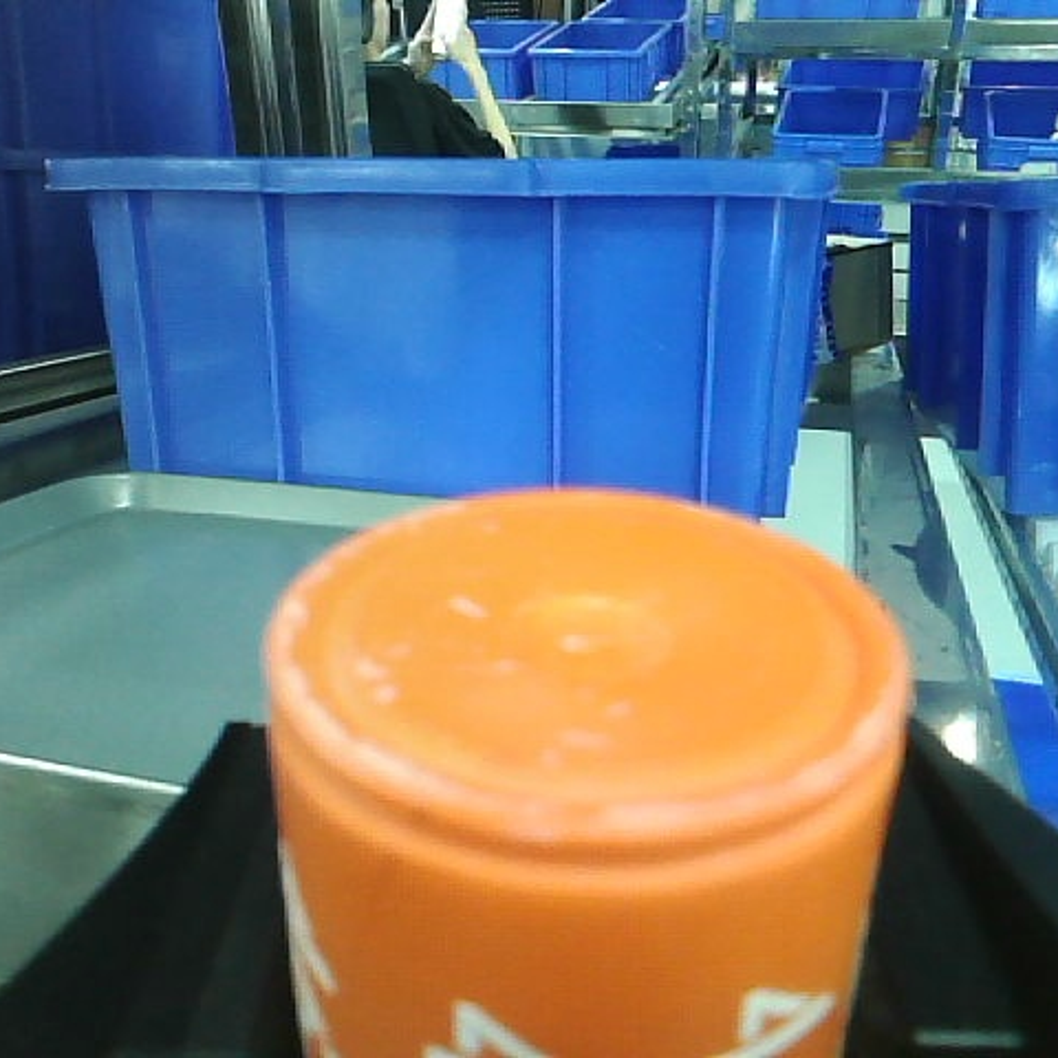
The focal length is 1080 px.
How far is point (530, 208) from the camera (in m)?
0.466
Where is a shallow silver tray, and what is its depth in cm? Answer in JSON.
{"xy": [71, 598], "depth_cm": 42.9}
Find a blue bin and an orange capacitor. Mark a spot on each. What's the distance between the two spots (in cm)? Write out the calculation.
Blue bin: pixel (446, 331), depth ≈ 49.2 cm
Orange capacitor: pixel (587, 730), depth ≈ 7.5 cm
Difference across the image ≈ 10.3 cm
Depth difference = 49.2 − 7.5 = 41.7 cm
Total distance = √(difference across the image² + depth difference²) = √(10.3² + 41.7²) = 43.0 cm
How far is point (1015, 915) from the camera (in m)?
0.089
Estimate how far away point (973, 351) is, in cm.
63.3
